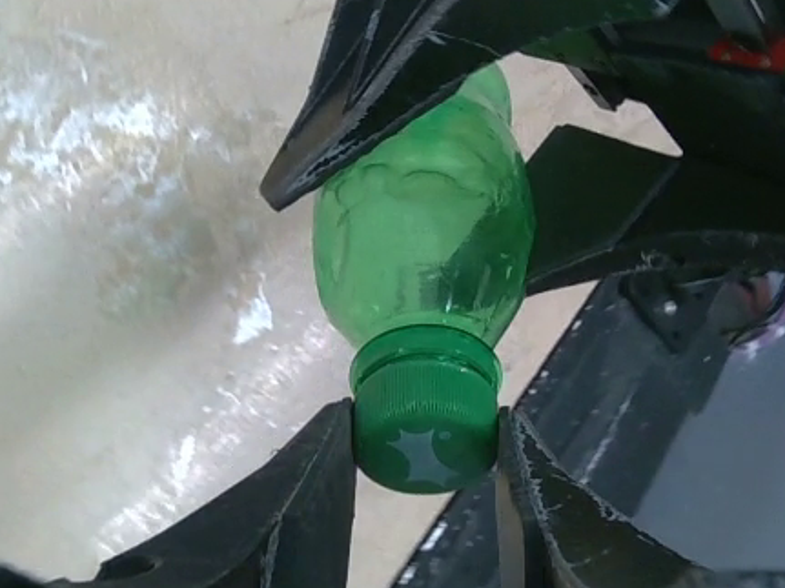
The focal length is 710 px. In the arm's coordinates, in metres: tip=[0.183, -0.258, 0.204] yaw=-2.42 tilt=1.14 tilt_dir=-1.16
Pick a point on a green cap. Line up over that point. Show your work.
Green cap: at (425, 383)
Where the gripper would land: (424, 416)
Gap right in the image ≈ -0.008 m
Gap up in the image ≈ 0.006 m
Image right, in the arm's axes = (cos(yaw), sin(yaw)) = (cos(-2.42), sin(-2.42)) = (-0.751, -0.661)
Image up, in the arm's axes = (-sin(yaw), cos(yaw)) = (0.661, -0.751)
Move = gap right * image right + gap up * image up = -0.008 * (-0.751, -0.661) + 0.006 * (0.661, -0.751) = (0.010, 0.001) m
Target = tip + move = (0.183, -0.258) + (0.010, 0.001) = (0.193, -0.257) m
Length of the move = sqrt(0.010^2 + 0.001^2) = 0.010 m
Lined up already (within 0.02 m)? 0.010 < 0.02, so yes
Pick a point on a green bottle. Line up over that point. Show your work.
Green bottle: at (425, 224)
Where the gripper would land: (424, 416)
Gap right in the image ≈ 0.002 m
Gap up in the image ≈ 0.043 m
Image right, in the arm's axes = (cos(yaw), sin(yaw)) = (cos(-2.42), sin(-2.42)) = (-0.751, -0.661)
Image up, in the arm's axes = (-sin(yaw), cos(yaw)) = (0.661, -0.751)
Move = gap right * image right + gap up * image up = 0.002 * (-0.751, -0.661) + 0.043 * (0.661, -0.751) = (0.027, -0.034) m
Target = tip + move = (0.183, -0.258) + (0.027, -0.034) = (0.210, -0.292) m
Length of the move = sqrt(0.027^2 + (-0.034)^2) = 0.043 m
Lined up already (within 0.02 m)? 0.043 >= 0.02, so no
